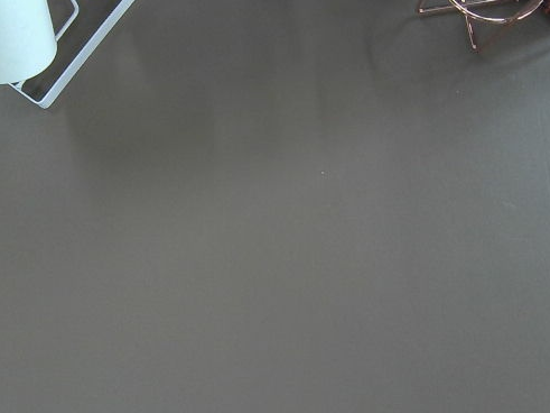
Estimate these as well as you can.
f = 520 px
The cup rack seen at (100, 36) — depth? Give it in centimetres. 43.1
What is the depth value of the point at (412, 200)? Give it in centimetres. 42.6
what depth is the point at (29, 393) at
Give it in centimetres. 40.2
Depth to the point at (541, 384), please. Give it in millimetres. 412
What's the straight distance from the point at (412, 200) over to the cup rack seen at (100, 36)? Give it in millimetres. 293
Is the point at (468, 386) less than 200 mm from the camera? no
